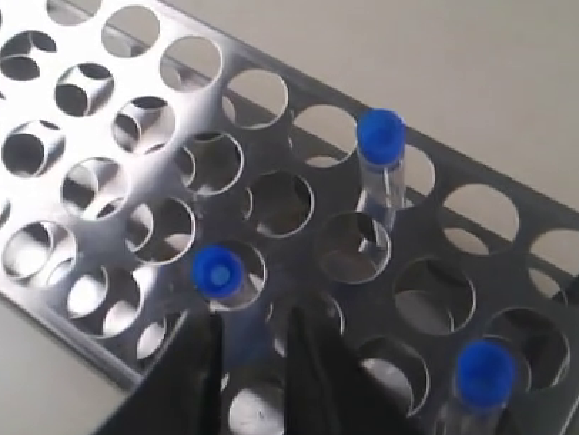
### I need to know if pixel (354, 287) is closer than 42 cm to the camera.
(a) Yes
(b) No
a

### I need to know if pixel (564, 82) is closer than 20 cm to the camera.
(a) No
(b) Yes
a

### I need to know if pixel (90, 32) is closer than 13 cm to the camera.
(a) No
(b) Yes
a

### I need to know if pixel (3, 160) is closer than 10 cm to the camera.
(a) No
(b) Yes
a

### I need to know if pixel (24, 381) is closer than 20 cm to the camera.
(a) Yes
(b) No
b

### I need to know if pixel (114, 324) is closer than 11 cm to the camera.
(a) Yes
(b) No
b

